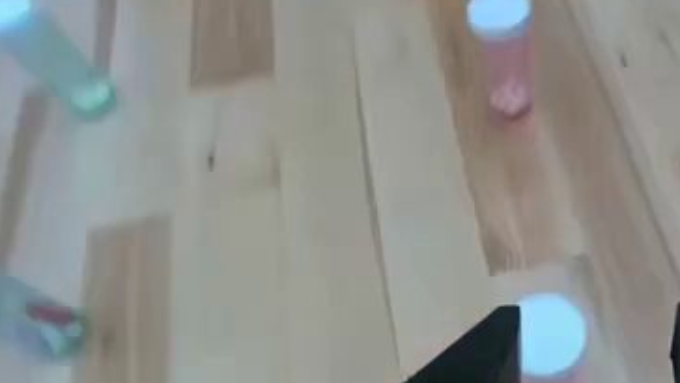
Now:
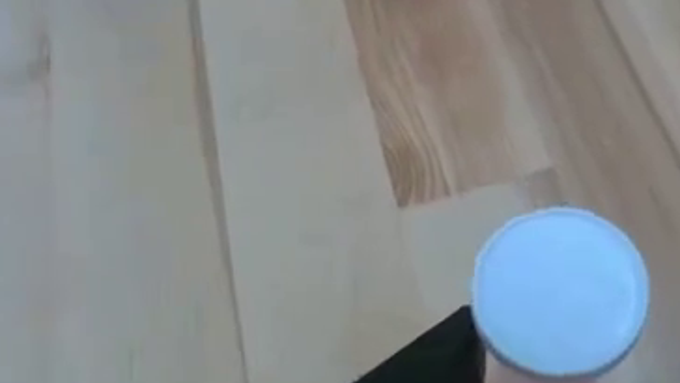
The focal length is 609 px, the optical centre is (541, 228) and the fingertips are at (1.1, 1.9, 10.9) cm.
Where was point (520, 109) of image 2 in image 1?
[568, 213]
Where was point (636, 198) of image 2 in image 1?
[639, 279]
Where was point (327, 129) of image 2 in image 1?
[446, 222]
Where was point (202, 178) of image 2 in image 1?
[372, 252]
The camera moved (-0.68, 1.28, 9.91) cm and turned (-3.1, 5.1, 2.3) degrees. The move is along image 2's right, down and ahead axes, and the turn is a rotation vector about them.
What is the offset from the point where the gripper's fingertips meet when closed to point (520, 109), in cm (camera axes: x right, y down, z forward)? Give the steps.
Same point in image 1: (568, 213)
Lens distortion: small
With the camera's turn undone = (568, 213) rotated by (3.1, -5.1, -2.3) degrees = (512, 180)
Shift in y = 180 − 109 = 71 px
Pixels from centre = 180 − 228 = -48 px
Depth = (focal length × move down − pixels from centre × move ahead) ÷ shift = (609 × 1.28 − (-48) × 9.91) ÷ 71 = (779.52 − (-475.68)) ÷ 71 = 1255.2 ÷ 71 = 17.7 cm
Right of the camera = (x − centre x) × depth ÷ focal length = (520 − 541) × 17.7 ÷ 609 = -0.6 cm
Down from the camera = (y − centre y) × depth ÷ focal length = (109 − 228) × 17.7 ÷ 609 = -3.5 cm
From the fingertips = (right, down, depth) − fingertips = (-0.6, -3.5, 17.7) − (1.1, 1.9, 10.9) = (-1.7, -5.4, 6.8) cm
Between the fingers? no
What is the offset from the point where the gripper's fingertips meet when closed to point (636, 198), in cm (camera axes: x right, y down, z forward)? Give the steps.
Same point in image 1: (639, 279)
Lens distortion: small
With the camera's turn undone = (639, 279) rotated by (3.1, -5.1, -2.3) degrees = (585, 243)
Shift in x = 585 − 636 = -51 px
Pixels from centre = 585 − 541 = 44 px
Depth = (focal length × move right − pixels from centre × move ahead) ÷ shift = (609 × (-0.68) − 44 × 9.91) ÷ (-51) = (-414.12 − 436.04) ÷ (-51) = -850.16 ÷ (-51) = 16.7 cm
Right of the camera = (x − centre x) × depth ÷ focal length = (636 − 541) × 16.7 ÷ 609 = 2.6 cm
Down from the camera = (y − centre y) × depth ÷ focal length = (198 − 228) × 16.7 ÷ 609 = -0.8 cm
From the fingertips = (right, down, depth) − fingertips = (2.6, -0.8, 16.7) − (1.1, 1.9, 10.9) = (1.5, -2.7, 5.8) cm
Between the fingers? no
